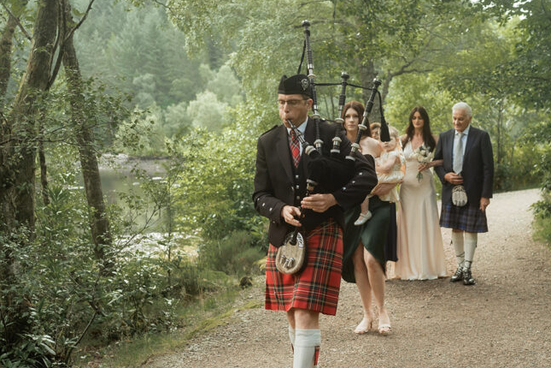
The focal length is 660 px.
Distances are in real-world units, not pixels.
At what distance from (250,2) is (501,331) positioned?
18.3 metres

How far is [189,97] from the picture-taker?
70440 millimetres

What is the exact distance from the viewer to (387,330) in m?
6.30

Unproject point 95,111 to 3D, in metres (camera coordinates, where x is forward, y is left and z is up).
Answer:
(6.93, 1.85, 0.74)

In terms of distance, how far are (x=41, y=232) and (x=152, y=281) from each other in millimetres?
1467

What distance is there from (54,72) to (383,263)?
3.84 m

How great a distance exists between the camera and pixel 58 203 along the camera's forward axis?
24.3 feet

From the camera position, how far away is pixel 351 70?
1448cm

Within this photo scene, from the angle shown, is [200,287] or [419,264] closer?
[419,264]

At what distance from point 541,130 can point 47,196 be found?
6.43 meters

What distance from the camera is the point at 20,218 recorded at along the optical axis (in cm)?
690

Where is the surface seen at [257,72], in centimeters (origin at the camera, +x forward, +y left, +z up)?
(2143, 57, 361)

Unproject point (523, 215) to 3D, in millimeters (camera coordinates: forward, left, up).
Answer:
(14339, -5460, -688)

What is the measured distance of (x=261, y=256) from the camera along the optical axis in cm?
1253

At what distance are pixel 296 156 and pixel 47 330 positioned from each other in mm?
3313

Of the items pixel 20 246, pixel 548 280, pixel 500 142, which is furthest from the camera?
pixel 500 142

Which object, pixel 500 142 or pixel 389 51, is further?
pixel 500 142

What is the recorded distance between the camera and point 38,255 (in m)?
6.12

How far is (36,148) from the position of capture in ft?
21.4

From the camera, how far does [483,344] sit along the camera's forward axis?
582 cm

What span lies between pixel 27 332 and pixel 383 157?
3.93 m

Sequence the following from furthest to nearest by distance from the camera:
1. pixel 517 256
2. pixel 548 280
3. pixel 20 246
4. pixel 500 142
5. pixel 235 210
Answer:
pixel 500 142, pixel 235 210, pixel 517 256, pixel 548 280, pixel 20 246

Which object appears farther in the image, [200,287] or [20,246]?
[200,287]
